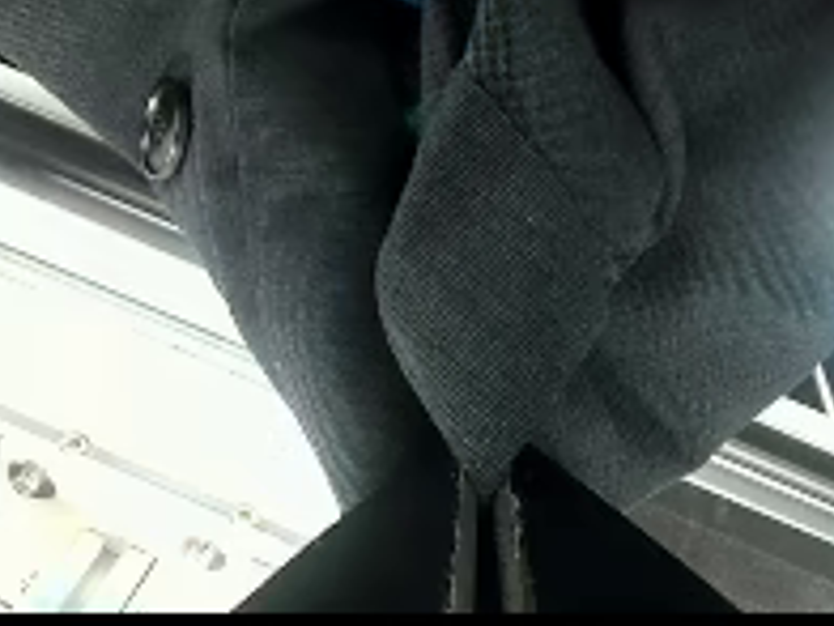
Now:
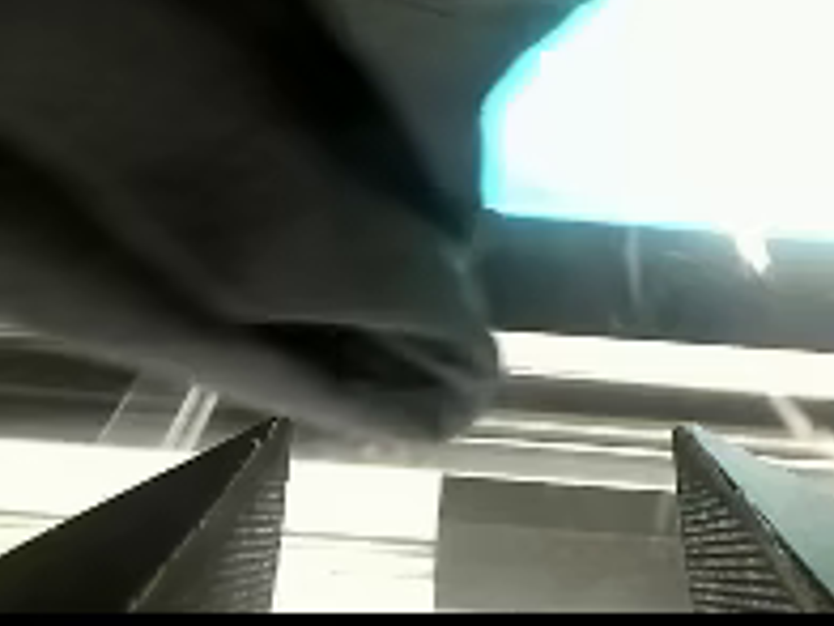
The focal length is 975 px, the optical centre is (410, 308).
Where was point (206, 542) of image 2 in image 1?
on the gripper
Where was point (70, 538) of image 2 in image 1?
on the gripper
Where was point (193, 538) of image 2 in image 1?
on the gripper
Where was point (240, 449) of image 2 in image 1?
on the gripper
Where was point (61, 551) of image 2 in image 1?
on the gripper
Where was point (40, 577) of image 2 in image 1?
on the gripper
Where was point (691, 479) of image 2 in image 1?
on the gripper
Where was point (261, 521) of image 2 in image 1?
on the gripper
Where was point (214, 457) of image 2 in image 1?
on the gripper
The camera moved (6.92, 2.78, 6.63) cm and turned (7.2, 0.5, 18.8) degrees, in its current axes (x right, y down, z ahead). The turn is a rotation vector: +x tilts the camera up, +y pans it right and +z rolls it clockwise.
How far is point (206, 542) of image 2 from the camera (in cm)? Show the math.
Match in image 1: it moves with the camera, so can't triangulate
Estimated depth ≈ 13.2 cm
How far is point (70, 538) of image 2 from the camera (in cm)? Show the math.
Match in image 1: it moves with the camera, so can't triangulate
Estimated depth ≈ 11.6 cm
